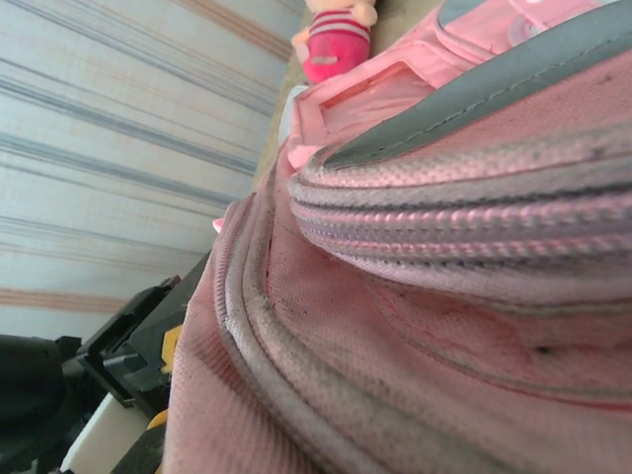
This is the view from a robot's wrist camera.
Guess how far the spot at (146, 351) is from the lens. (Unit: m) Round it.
0.17 m from the camera.
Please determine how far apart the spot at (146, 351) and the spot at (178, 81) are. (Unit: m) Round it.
They're about 0.58 m apart.
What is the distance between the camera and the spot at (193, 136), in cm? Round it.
Roughly 67 cm.
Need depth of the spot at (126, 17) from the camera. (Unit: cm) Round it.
Approximately 57 cm.
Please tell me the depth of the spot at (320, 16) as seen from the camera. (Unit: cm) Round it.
I'd estimate 46 cm.
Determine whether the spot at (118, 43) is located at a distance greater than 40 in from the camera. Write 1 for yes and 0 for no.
0
